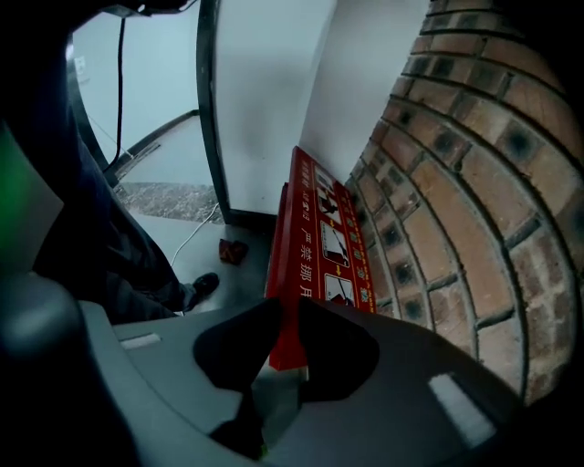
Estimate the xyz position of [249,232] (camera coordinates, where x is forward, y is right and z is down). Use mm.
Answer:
(924, -281, 15)

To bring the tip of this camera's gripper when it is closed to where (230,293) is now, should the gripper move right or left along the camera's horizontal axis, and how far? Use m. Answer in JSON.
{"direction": "left", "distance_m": 0.324}

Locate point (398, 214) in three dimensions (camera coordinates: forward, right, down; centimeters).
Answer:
(21.7, 19.8, -2.8)

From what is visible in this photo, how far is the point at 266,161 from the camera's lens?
561mm

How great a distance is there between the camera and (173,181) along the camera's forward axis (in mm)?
1073

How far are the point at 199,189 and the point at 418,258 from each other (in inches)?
55.21

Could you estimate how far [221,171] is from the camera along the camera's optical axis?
596 millimetres

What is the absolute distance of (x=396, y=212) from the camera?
221 mm

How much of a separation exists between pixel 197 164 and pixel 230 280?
51.78 inches

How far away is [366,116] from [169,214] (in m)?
1.293

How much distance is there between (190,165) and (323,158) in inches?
61.29

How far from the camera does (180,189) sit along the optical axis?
102.7 cm

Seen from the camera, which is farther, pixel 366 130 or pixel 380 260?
pixel 366 130

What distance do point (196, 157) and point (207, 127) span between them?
1.306 metres

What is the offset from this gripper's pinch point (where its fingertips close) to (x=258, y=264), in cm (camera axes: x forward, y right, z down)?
(70.4, -18.7, 15.9)

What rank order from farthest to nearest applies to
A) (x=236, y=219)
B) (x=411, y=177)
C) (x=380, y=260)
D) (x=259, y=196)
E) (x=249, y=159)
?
(x=236, y=219), (x=259, y=196), (x=249, y=159), (x=380, y=260), (x=411, y=177)

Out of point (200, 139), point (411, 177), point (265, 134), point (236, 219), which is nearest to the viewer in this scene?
point (411, 177)

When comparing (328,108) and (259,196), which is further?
(259,196)

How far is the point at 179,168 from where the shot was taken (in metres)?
1.191

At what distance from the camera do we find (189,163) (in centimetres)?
125.4

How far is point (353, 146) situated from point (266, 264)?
0.735 m

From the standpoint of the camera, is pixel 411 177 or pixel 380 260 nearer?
pixel 411 177

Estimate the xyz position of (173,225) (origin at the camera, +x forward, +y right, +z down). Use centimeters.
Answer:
(83.0, -84.8, -3.0)

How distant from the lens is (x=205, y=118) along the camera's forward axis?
37.9 centimetres

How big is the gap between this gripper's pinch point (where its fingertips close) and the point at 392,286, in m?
0.222

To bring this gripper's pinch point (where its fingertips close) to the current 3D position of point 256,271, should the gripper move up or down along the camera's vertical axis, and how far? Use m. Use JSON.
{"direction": "down", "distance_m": 0.193}

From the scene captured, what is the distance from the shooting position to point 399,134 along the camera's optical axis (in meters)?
0.202
